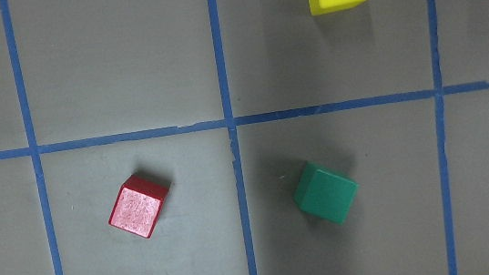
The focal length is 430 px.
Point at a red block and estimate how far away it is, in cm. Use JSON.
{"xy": [140, 198], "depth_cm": 47.0}
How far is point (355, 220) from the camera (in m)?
0.518
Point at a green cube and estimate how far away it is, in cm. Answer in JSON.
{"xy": [324, 193], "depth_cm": 45.6}
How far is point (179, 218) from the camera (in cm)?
52.3
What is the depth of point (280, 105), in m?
0.495
